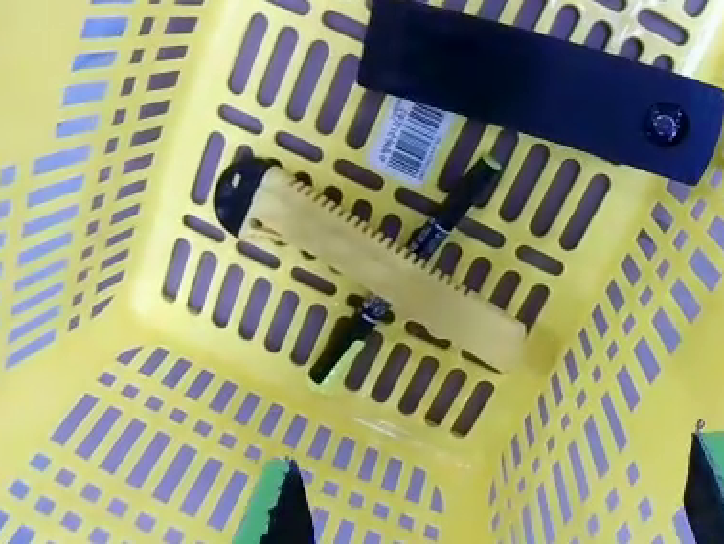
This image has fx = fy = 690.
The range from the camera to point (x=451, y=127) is 26.5 cm.
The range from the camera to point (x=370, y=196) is 28.5 cm.
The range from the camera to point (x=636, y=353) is 22.1 cm.
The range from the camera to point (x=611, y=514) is 19.6 cm.
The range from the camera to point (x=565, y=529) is 22.0 cm.
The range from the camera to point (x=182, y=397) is 30.0 cm.
